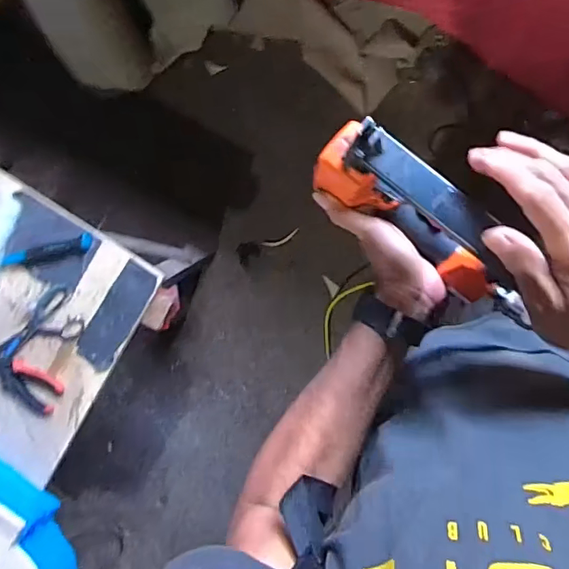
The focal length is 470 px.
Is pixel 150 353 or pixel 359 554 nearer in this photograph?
pixel 359 554

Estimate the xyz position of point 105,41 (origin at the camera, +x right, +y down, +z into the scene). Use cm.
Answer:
(-51.5, -70.7, 130.6)

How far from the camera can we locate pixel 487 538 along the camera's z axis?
0.253 meters

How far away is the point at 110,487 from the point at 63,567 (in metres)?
0.616

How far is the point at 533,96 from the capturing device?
1.371 meters

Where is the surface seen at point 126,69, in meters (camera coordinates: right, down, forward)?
(-0.496, -0.680, 1.429)

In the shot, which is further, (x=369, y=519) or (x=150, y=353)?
(x=150, y=353)

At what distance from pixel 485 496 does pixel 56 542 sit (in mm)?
1003

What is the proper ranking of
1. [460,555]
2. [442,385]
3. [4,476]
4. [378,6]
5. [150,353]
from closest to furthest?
1. [460,555]
2. [442,385]
3. [4,476]
4. [378,6]
5. [150,353]

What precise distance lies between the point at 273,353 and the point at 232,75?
0.919m

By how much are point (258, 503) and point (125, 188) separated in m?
1.513

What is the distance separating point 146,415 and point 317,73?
4.004 ft

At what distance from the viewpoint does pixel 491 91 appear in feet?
4.481

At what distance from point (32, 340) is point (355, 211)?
34.07 inches

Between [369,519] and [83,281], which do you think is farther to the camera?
[83,281]

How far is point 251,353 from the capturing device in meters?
1.548

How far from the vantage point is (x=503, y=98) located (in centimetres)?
138.1

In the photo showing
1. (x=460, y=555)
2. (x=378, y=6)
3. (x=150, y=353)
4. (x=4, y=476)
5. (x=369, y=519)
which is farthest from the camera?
(x=150, y=353)

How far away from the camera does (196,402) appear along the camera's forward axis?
156.2cm

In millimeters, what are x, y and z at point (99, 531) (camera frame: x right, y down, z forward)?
(-583, 767, 1603)

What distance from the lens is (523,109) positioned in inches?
55.00

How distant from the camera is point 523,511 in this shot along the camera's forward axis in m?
0.271

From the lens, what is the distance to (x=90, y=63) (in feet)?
4.513
